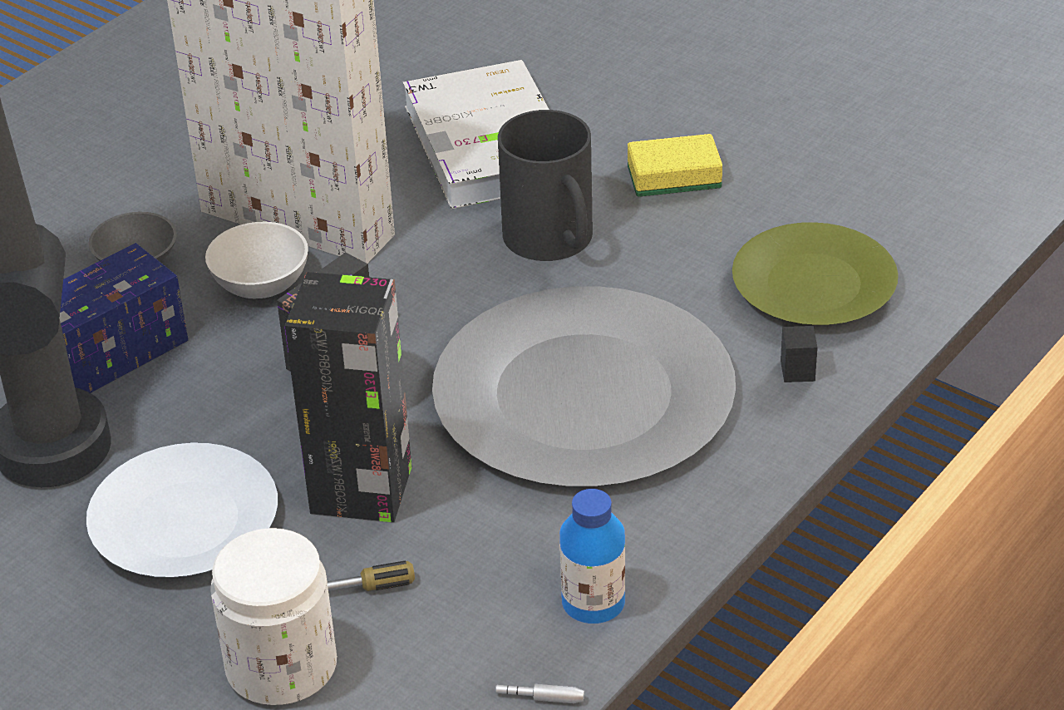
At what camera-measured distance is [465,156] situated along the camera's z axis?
2159 mm

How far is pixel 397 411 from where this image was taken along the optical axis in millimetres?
1790

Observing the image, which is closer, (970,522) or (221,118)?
(970,522)

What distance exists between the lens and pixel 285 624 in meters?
1.610

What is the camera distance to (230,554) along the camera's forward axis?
1.635m

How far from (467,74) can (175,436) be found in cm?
56.9

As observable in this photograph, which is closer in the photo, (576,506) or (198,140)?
(576,506)

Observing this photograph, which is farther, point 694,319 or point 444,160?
point 444,160

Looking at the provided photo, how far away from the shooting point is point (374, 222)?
207.0 centimetres

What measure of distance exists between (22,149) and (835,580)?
111.8 cm

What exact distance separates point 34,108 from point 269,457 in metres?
0.622

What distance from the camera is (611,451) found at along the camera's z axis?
6.116ft

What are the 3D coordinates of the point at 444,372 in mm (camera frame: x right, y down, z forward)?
(-78, 16, 1938)

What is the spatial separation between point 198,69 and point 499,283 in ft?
1.126

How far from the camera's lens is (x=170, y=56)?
2371 mm

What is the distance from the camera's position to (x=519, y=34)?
7.819 ft

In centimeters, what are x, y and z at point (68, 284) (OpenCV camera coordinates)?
(-41.2, -6.2, 194.8)
